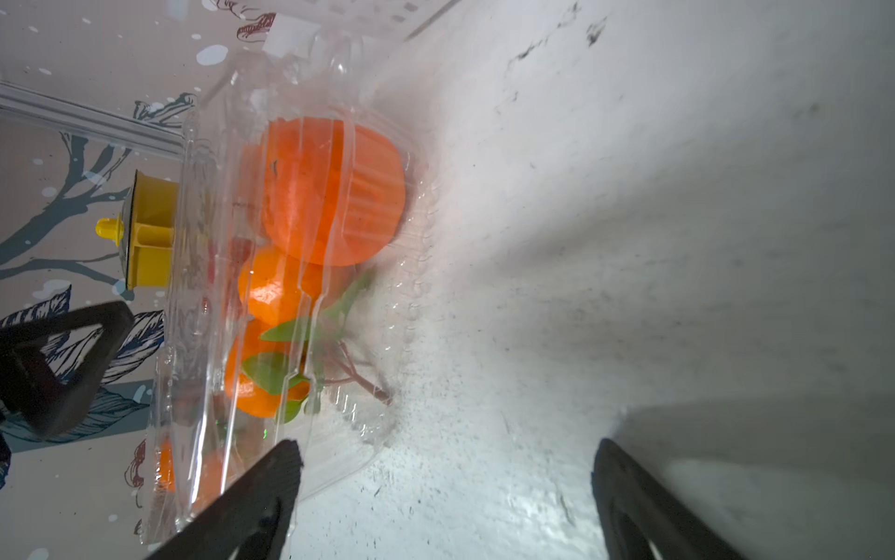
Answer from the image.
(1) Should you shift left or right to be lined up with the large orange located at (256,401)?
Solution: left
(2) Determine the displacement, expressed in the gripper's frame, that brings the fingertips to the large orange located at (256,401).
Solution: 114 mm left, 59 mm down and 74 mm forward
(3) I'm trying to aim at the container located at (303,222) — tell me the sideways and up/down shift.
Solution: 67 mm left and 44 mm up
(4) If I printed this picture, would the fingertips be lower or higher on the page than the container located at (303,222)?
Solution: lower
